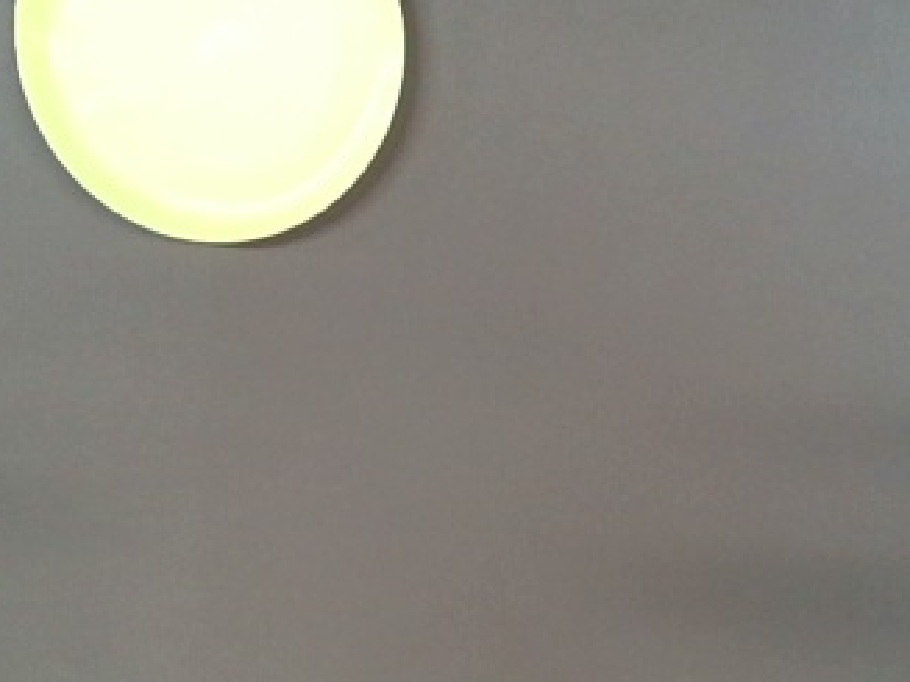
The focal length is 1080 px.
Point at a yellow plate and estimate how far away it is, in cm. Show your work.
Pixel: (207, 20)
Edge pixels: (15, 36), (402, 36)
Span in pixels = 402 − 15 = 387 px
True span ≈ 18.5 cm
Depth = focal length × true span / span in pixels = 1080 × 18.5 / 387 = 51.6 cm
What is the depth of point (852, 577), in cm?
58.3
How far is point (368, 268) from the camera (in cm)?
54.8
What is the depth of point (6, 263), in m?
0.552
